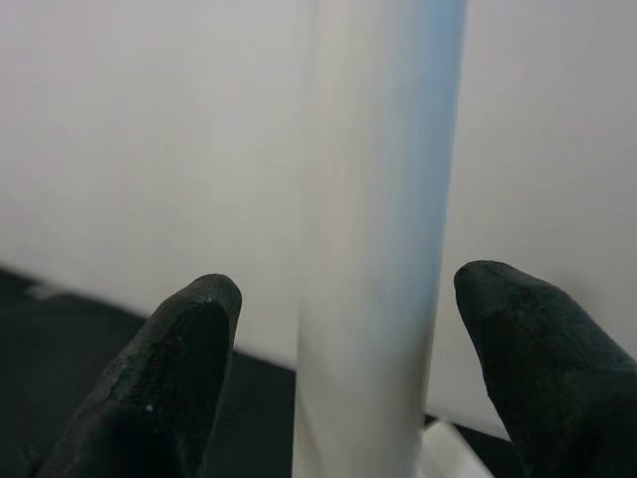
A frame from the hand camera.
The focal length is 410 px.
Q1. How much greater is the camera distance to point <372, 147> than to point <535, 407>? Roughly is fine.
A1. 2 cm

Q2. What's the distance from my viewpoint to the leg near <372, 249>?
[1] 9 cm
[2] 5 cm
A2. [1] 9 cm

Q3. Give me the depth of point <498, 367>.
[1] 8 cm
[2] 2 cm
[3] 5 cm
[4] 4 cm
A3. [1] 8 cm

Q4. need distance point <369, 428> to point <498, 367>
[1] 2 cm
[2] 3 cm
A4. [2] 3 cm

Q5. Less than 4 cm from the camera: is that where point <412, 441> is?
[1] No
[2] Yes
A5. [1] No

